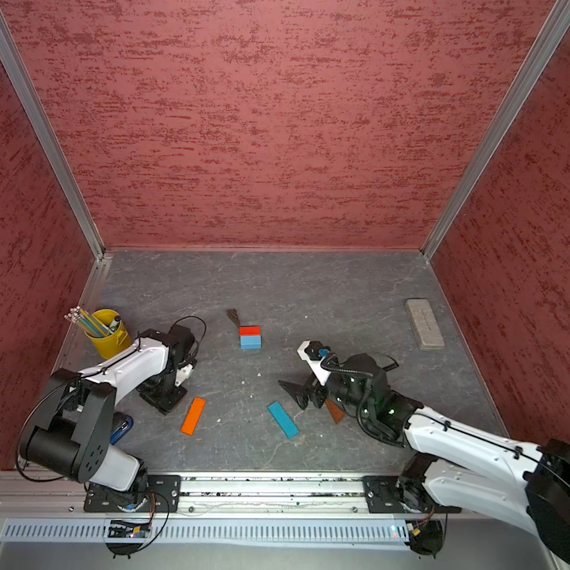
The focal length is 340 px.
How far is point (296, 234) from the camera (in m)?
1.212
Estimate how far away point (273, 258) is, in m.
1.217
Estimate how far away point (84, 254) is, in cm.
119.1
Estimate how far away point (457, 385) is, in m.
0.926
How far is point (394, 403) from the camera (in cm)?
63.9
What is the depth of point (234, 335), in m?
1.013
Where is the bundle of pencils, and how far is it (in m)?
(76, 314), 0.843 m
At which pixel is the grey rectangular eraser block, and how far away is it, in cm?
(424, 323), 101.3 cm
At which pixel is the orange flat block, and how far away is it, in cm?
(194, 414), 86.3 cm
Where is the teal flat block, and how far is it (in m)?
(288, 425), 0.847 m
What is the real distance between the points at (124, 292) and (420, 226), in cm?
102.7
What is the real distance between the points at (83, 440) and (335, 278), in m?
0.901
